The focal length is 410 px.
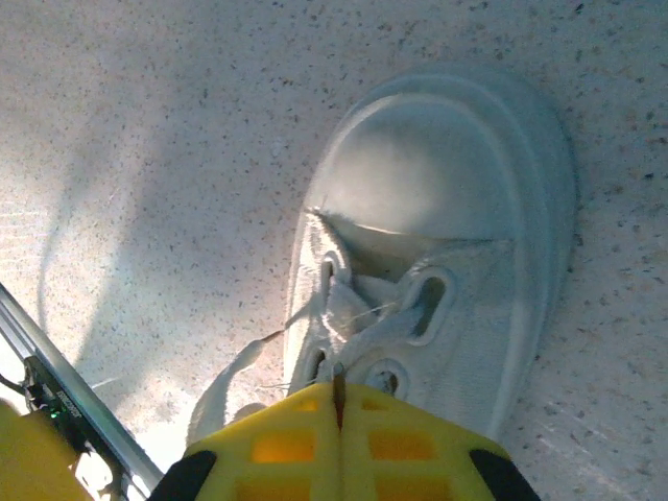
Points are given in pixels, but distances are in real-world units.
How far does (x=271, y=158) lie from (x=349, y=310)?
0.12m

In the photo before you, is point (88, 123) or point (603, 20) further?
point (88, 123)

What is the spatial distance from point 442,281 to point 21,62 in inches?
18.01

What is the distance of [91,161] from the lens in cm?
32.8

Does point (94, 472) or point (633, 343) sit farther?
point (94, 472)

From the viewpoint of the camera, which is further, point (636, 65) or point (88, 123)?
point (88, 123)

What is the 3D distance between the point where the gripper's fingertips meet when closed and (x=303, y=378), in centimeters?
4.6

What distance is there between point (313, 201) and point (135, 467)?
13.65 inches

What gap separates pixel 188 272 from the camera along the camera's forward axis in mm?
272

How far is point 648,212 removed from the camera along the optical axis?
12.7cm

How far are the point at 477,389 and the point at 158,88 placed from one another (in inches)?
10.17

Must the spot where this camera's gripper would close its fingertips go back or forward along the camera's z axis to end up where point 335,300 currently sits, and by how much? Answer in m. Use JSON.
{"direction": "forward", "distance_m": 0.041}

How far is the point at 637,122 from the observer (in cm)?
12.5

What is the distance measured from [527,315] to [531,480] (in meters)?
0.09

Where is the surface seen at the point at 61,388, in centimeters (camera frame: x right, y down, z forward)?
(-29.5, 14.4, 43.4)

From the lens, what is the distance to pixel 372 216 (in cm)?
12.7

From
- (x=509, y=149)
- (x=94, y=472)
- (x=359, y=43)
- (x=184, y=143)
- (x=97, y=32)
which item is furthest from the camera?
(x=94, y=472)

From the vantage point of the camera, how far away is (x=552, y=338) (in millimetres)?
148

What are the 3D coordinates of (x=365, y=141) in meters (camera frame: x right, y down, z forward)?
(0.009, -0.035, 0.126)

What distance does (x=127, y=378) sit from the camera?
344 mm

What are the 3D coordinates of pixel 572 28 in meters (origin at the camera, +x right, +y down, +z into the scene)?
(0.077, -0.073, 0.131)

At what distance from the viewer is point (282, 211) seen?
8.47 inches

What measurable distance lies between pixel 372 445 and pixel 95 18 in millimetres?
353

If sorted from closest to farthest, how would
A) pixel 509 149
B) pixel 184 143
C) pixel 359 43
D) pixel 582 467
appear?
pixel 509 149
pixel 582 467
pixel 359 43
pixel 184 143

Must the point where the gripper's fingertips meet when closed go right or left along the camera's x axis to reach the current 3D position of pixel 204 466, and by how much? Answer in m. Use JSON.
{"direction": "left", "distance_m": 0.021}

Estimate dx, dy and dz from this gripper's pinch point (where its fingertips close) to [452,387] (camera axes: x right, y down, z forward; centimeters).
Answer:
(3.2, 0.4, 2.5)

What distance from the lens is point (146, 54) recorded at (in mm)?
264
